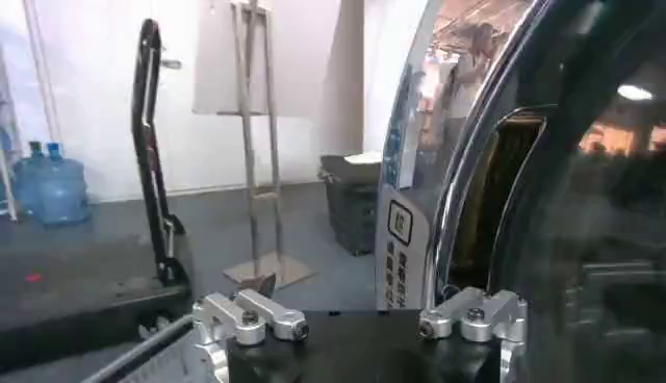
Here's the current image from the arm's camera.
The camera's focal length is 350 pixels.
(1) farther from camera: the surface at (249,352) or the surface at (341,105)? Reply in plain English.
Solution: The surface at (341,105) is deeper.
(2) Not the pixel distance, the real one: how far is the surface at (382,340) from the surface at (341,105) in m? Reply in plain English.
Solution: Roughly 1.440 m in a straight line.
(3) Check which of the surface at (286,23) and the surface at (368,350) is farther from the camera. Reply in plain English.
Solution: The surface at (286,23) is farther.
